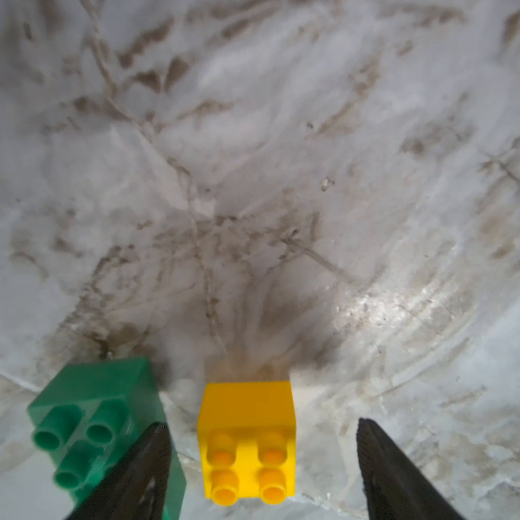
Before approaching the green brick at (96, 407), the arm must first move 5 centimetres to the left and 1 centimetre up.
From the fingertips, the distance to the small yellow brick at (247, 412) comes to 1 centimetre.
